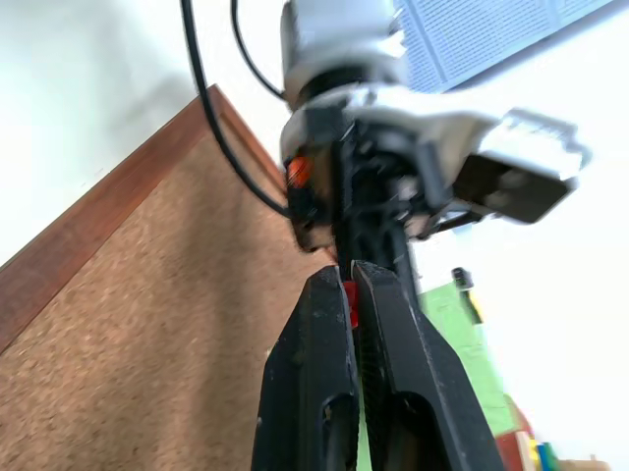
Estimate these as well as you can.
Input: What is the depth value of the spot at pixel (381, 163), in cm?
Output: 14.5 cm from the camera.
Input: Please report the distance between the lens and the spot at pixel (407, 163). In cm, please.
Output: About 14.4 cm from the camera.
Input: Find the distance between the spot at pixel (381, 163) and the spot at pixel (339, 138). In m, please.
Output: I'd say 0.018 m.
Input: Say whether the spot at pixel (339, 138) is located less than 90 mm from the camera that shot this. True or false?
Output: False
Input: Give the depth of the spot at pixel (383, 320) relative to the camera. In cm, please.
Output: It's roughly 7.0 cm from the lens.
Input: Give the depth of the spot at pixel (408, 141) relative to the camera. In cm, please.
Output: Somewhere near 14.4 cm.
